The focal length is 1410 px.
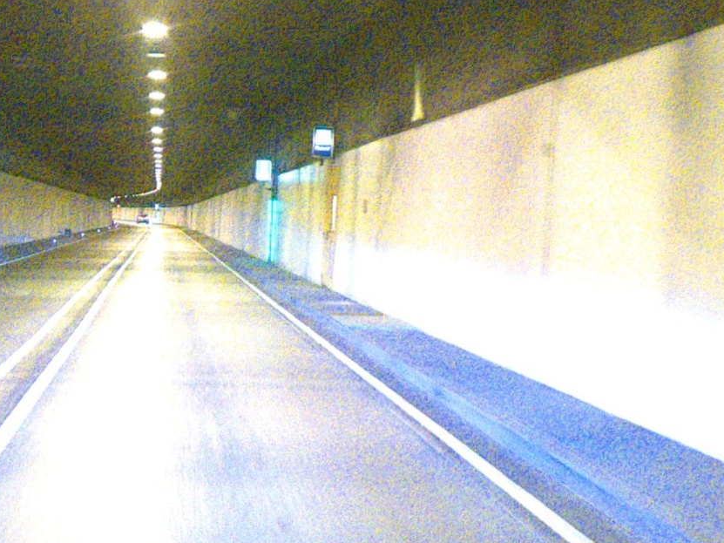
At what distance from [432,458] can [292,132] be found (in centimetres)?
2996

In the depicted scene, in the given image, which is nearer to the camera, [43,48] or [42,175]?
[43,48]

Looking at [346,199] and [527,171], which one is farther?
[346,199]

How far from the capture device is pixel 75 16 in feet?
81.5

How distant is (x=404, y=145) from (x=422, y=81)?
1.45m

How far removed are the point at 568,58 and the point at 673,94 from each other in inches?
103

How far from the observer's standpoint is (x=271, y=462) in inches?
349

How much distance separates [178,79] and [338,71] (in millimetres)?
6407

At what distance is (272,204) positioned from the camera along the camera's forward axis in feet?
147

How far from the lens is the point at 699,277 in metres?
9.62

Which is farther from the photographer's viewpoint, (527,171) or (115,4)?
(115,4)

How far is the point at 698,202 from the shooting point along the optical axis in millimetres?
9633

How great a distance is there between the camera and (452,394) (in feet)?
39.8

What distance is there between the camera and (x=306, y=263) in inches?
1343

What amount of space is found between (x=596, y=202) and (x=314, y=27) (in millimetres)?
15350

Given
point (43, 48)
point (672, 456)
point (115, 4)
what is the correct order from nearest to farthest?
point (672, 456), point (115, 4), point (43, 48)

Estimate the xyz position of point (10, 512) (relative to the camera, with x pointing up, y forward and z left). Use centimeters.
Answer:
(-120, 721, 182)

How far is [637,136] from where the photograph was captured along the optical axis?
1084 centimetres

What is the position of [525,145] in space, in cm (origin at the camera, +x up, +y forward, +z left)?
(118, 1396, -159)

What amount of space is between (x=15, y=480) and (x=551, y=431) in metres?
3.63

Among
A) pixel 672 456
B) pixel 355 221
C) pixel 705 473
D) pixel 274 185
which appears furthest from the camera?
pixel 274 185

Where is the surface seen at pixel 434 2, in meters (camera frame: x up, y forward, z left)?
(3.45, 19.03, -0.97)

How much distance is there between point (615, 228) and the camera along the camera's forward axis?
11.3 meters
